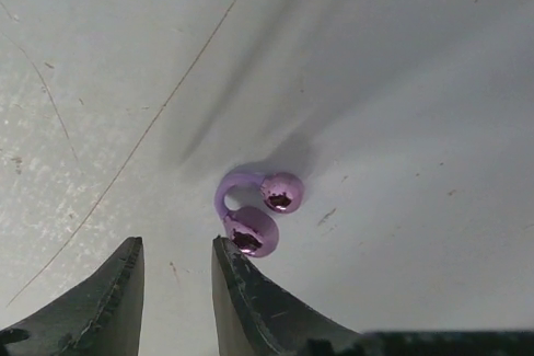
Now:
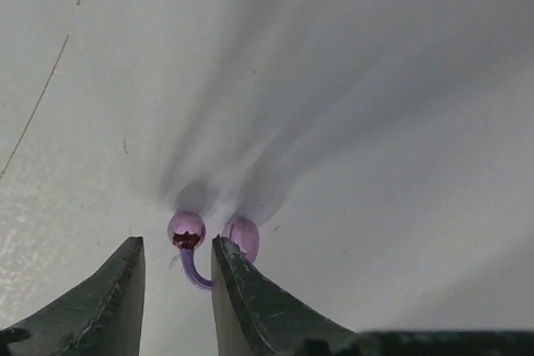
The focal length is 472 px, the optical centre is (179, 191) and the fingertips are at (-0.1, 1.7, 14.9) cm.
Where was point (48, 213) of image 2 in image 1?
[199, 155]
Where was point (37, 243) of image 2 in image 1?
[183, 186]
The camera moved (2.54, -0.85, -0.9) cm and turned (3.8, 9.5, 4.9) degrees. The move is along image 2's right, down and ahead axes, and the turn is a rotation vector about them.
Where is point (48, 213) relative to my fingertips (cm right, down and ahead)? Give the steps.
In image 1: (199, 155)
Lens distortion: small
Without the rotation = (199, 155) rotated by (-3.8, -9.5, -4.9) degrees = (119, 188)
Shift in x = 119 − 48 = 71 px
Pixels from centre = 119 − 179 = -60 px
Depth = (focal length × move right − pixels from centre × move ahead) ÷ shift = (472 × 2.54 − (-60) × (-0.9)) ÷ 71 = (1198.88 − 54) ÷ 71 = 1144.88 ÷ 71 = 16.1 cm
Right of the camera = (x − centre x) × depth ÷ focal length = (48 − 179) × 16.1 ÷ 472 = -4.5 cm
Down from the camera = (y − centre y) × depth ÷ focal length = (213 − 191) × 16.1 ÷ 472 = 0.8 cm
Offset = (right, down, depth) − fingertips = (-4.5, 0.8, 16.1) − (-0.1, 1.7, 14.9) = (-4.4, -0.9, 1.2) cm
Between the fingers? no
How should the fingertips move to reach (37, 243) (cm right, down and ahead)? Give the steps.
In image 1: (183, 186)
Lens distortion: small
Without the rotation = (183, 186) rotated by (-3.8, -9.5, -4.9) degrees = (105, 221)
Shift in x = 105 − 37 = 68 px
Pixels from centre = 105 − 179 = -74 px
Depth = (focal length × move right − pixels from centre × move ahead) ÷ shift = (472 × 2.54 − (-74) × (-0.9)) ÷ 68 = (1198.88 − 66.6) ÷ 68 = 1132.28 ÷ 68 = 16.7 cm
Right of the camera = (x − centre x) × depth ÷ focal length = (37 − 179) × 16.7 ÷ 472 = -5.0 cm
Down from the camera = (y − centre y) × depth ÷ focal length = (243 − 191) × 16.7 ÷ 472 = 1.8 cm
Offset = (right, down, depth) − fingertips = (-5.0, 1.8, 16.7) − (-0.1, 1.7, 14.9) = (-4.9, 0.1, 1.8) cm
Between the fingers? maybe
